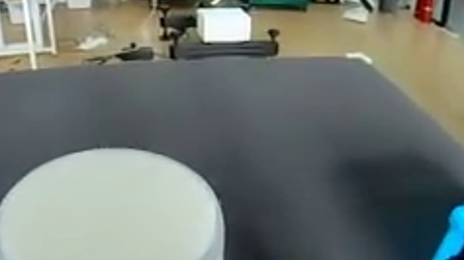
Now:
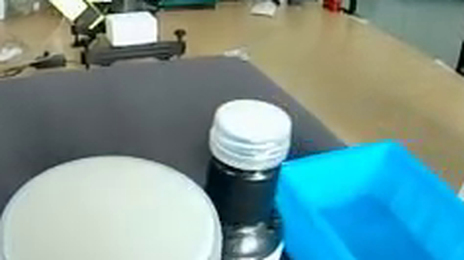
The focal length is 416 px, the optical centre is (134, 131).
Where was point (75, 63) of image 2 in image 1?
[163, 56]
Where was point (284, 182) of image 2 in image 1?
[458, 230]
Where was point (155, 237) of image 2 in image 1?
moved
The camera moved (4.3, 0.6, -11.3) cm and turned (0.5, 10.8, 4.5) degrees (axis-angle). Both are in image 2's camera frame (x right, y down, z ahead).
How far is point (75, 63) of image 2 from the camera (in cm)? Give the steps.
Same point in image 1: (163, 56)
Lens distortion: small
Without the rotation = (163, 56) rotated by (-0.5, -10.8, -4.5) degrees = (79, 60)
Disparity in x = 79 - 75 = 4 px, too small to triangulate
Depth by eye ~ 274.6 cm
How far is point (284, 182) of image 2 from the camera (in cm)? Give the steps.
Same point in image 1: (458, 230)
Lens distortion: too large to triangulate
Depth by eye ~ 36.3 cm
